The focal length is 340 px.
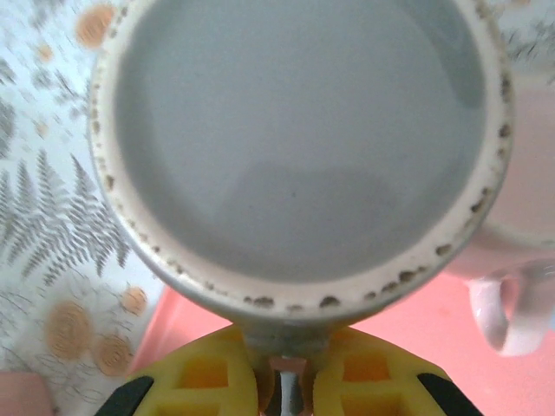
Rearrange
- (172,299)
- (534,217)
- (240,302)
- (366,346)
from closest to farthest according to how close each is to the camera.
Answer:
(240,302), (366,346), (534,217), (172,299)

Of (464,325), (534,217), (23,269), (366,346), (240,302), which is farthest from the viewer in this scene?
(23,269)

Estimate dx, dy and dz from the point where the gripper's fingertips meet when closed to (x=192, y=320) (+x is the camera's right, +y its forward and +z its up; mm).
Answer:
(-57, 125, -37)

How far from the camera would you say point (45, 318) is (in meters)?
0.245

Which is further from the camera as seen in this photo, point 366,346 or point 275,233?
point 366,346

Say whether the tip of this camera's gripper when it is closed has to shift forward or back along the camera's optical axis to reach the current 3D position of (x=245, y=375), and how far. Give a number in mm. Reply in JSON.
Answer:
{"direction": "back", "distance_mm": 30}

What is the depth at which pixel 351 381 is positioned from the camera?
64 millimetres

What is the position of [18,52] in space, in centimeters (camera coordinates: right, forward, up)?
(-22.4, 28.7, 13.3)

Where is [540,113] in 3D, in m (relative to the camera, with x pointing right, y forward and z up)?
(0.077, 0.099, 0.028)

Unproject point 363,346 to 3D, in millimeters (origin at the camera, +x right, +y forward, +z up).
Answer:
(18, 73, -30)

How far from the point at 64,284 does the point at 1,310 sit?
0.190ft

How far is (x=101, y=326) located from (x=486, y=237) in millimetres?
242

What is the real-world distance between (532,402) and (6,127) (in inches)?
16.10

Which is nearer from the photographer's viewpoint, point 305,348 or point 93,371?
point 305,348

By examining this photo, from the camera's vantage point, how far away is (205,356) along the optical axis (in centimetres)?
7.1

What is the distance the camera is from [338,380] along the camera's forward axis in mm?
61

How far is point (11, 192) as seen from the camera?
26.7 cm

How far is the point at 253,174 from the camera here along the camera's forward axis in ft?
0.170

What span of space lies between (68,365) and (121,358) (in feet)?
0.140

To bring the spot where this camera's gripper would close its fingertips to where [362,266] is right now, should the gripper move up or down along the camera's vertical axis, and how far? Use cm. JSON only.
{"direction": "up", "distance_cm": 2.7}

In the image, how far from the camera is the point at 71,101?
0.268 metres

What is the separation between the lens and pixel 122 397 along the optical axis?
0.187ft

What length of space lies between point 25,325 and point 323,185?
291mm

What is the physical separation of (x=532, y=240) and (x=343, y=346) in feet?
0.212

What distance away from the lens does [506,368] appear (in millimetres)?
178

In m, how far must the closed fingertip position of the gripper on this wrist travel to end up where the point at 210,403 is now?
0.038

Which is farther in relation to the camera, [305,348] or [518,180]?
[518,180]
